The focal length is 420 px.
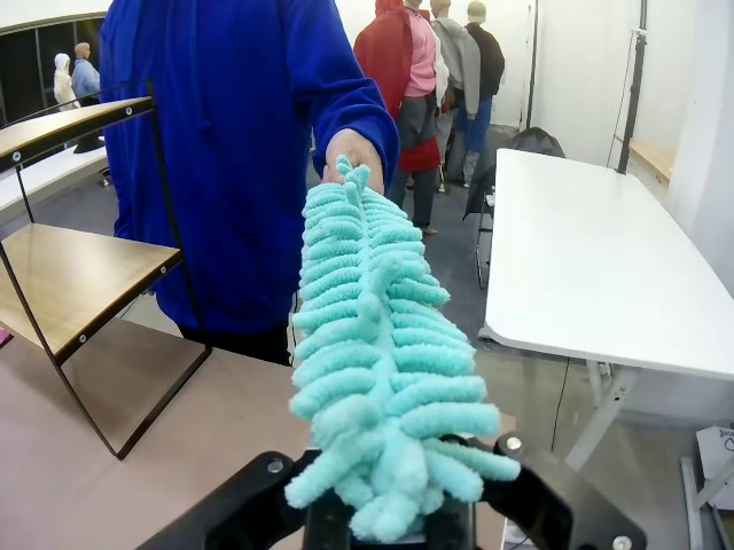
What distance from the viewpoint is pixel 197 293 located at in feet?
2.345

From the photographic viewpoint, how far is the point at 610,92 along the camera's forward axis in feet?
9.289

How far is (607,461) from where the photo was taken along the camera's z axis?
1.147m

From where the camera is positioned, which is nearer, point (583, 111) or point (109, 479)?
point (109, 479)

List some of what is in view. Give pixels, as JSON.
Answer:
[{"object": "teal duster", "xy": [372, 367]}]

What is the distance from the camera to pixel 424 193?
245.8 centimetres

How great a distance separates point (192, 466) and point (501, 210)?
2.771 ft

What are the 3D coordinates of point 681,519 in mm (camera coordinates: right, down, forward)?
(1018, 762, 890)

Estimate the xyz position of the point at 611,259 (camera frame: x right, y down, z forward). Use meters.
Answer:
(0.513, -0.053, 0.762)

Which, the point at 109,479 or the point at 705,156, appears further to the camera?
the point at 705,156

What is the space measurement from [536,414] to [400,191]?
1549 millimetres

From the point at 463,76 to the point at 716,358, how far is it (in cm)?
286.7

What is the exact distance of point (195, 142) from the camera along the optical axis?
1.842 feet

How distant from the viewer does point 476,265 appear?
233.1cm

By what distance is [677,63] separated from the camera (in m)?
2.291

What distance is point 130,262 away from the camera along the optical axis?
1.366ft

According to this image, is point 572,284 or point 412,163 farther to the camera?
point 412,163

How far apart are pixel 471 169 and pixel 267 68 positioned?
10.218 feet
